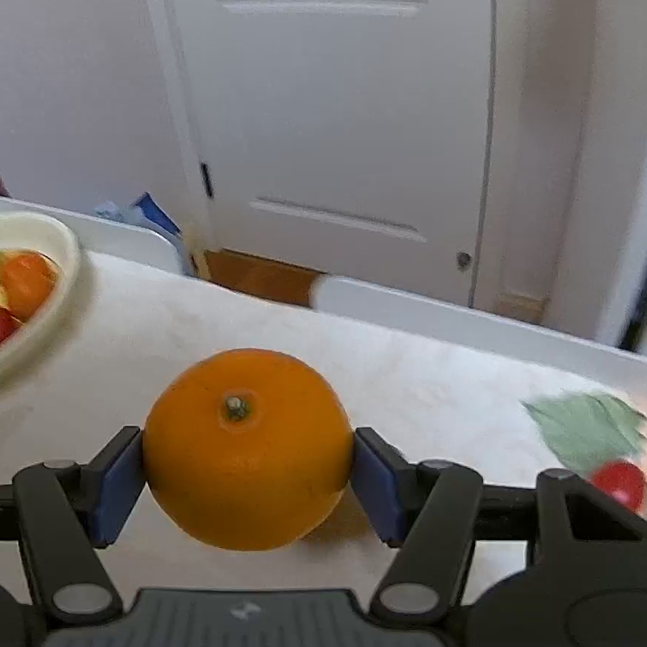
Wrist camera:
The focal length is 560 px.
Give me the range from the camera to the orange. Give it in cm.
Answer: Approx. 11.9 cm
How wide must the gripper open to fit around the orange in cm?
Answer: Approx. 5.0 cm
